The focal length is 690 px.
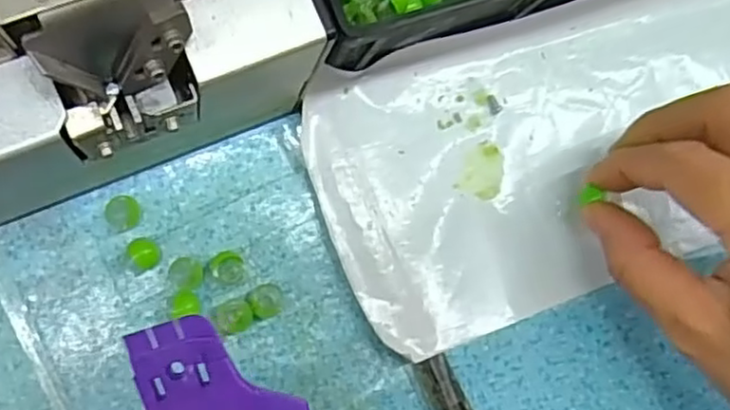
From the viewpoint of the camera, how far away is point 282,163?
26.0 centimetres

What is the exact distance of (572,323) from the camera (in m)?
0.279

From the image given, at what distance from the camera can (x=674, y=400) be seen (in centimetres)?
28.5

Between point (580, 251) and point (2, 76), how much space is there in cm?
21.7

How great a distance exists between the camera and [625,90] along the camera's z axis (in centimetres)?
29.7

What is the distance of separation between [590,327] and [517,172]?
6.7cm

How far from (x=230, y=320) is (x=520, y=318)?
0.110 meters

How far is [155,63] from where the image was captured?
17.2cm

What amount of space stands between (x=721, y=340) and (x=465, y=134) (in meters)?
0.111

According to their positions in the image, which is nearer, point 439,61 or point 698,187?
point 698,187

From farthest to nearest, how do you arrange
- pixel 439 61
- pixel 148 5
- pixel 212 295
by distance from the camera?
pixel 439 61, pixel 212 295, pixel 148 5

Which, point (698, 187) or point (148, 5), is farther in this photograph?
point (698, 187)

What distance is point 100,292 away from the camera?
0.780 feet

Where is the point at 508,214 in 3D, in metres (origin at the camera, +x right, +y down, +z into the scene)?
(0.055, 0.004, 0.278)

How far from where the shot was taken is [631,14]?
30.0 cm

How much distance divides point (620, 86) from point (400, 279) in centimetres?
12.4

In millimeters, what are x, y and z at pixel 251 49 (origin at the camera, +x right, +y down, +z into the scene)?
(-30, -41, 180)

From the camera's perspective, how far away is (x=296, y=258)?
0.256 metres

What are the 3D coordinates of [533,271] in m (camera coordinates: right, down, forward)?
(0.065, 0.026, 0.276)

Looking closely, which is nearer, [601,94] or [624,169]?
[624,169]

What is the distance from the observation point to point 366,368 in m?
0.257

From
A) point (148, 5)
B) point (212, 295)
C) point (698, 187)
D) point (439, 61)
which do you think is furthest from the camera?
point (439, 61)
